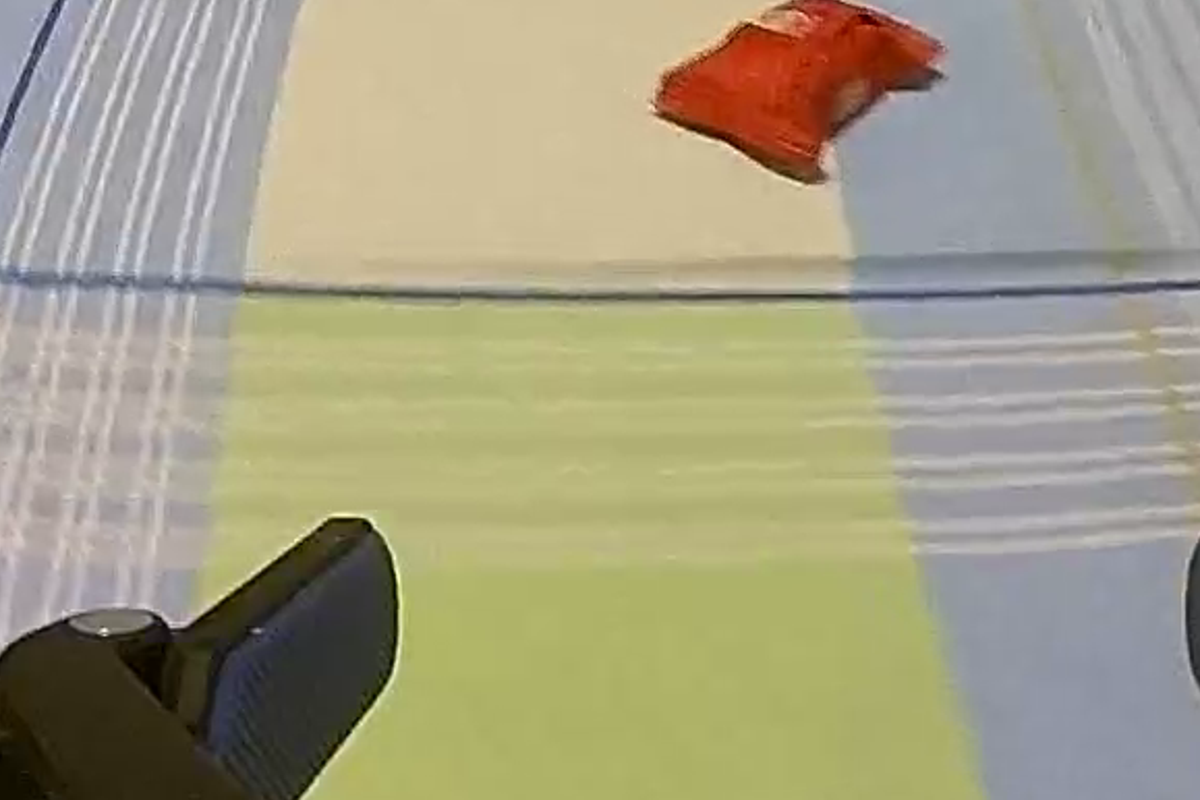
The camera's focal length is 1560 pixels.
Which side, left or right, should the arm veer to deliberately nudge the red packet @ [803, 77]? right
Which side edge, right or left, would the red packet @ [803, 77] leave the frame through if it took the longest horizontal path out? left
